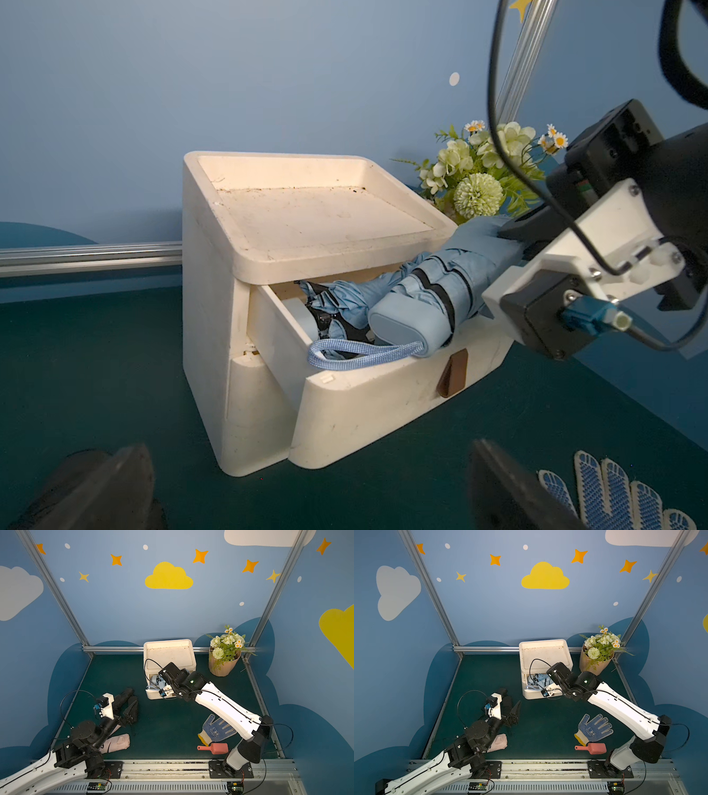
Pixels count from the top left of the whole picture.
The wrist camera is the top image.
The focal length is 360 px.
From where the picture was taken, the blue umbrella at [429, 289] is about 23.8 cm away.
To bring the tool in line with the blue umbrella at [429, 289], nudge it right.
